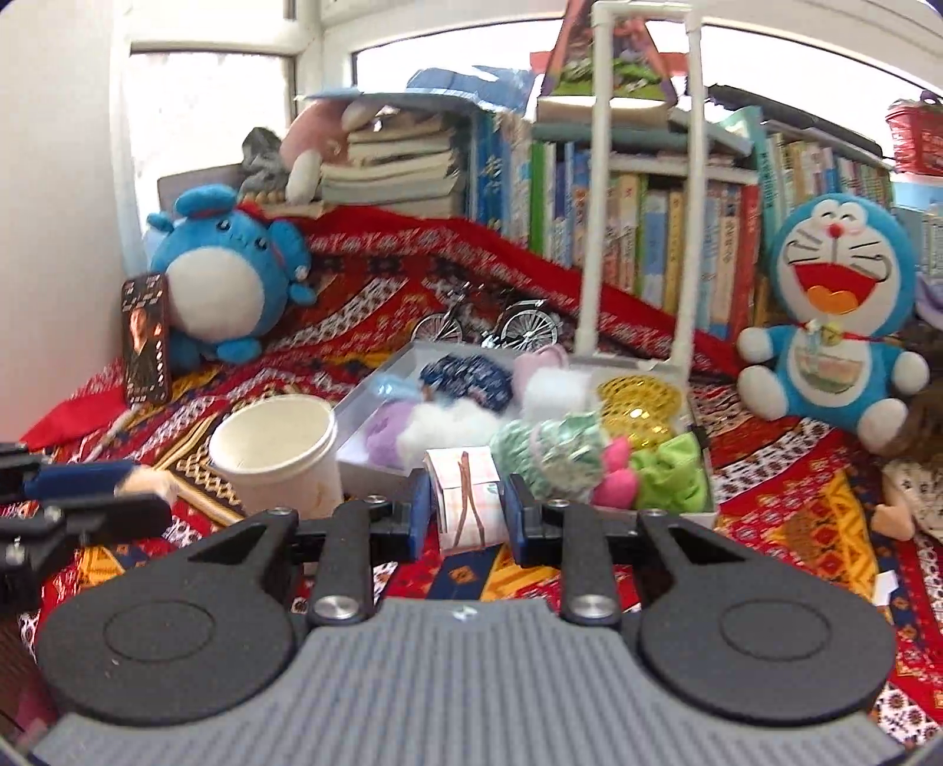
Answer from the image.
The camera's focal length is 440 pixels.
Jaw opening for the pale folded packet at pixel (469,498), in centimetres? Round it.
2 centimetres
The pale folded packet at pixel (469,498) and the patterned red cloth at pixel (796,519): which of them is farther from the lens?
the patterned red cloth
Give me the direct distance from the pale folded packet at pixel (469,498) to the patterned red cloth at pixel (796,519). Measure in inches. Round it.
12 inches
